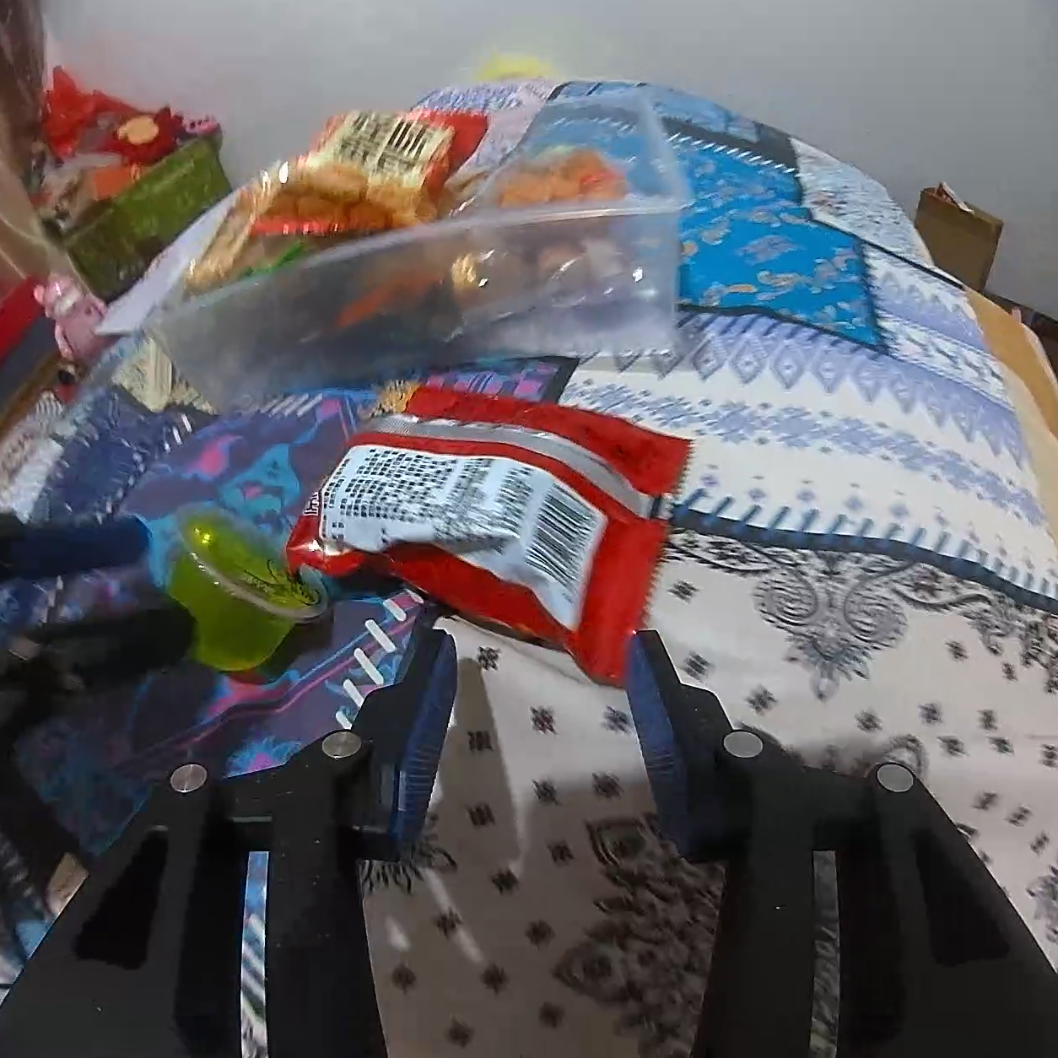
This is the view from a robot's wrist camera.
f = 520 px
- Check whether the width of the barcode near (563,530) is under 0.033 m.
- Yep.
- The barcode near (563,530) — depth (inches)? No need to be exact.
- 5 in.
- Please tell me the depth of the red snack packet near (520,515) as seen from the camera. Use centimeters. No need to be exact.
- 13 cm.
